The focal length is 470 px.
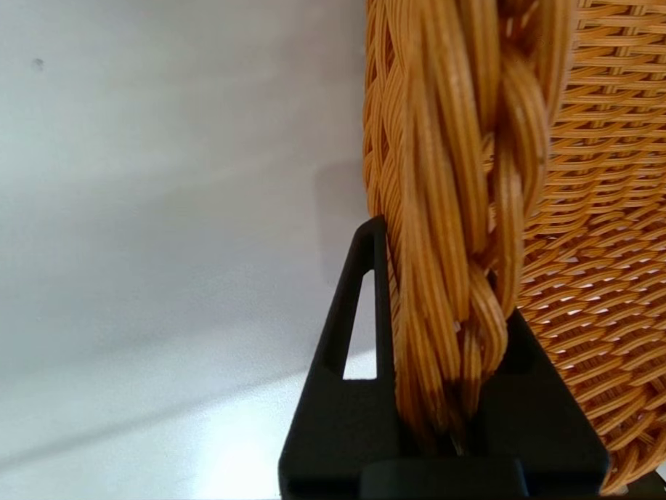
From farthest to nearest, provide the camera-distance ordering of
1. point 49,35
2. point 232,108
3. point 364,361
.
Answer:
1. point 364,361
2. point 232,108
3. point 49,35

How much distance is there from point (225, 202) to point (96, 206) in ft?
0.13

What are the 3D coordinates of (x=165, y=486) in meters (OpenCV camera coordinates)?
(-0.086, 0.123, 0.251)

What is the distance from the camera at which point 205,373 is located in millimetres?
214

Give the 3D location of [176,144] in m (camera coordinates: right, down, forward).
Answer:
(-0.048, -0.033, 0.153)

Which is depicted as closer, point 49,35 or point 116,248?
point 49,35

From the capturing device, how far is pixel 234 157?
161 millimetres

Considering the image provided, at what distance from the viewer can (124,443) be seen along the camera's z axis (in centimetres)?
22.1

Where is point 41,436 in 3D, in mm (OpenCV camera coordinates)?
(-118, 76, 202)

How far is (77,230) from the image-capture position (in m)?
0.16

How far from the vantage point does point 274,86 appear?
15.2 centimetres

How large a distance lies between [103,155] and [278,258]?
7.2 cm

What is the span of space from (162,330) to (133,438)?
66 millimetres

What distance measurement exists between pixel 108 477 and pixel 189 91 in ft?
0.62

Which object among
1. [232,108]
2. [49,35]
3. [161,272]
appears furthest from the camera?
[161,272]

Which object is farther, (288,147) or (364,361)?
(364,361)

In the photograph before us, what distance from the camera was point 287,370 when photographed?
9.15 inches

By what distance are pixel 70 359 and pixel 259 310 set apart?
0.234ft

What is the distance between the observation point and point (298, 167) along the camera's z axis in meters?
0.17

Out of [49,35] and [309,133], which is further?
[309,133]

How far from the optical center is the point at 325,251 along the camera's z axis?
198 millimetres

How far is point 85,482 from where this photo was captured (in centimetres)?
22.7
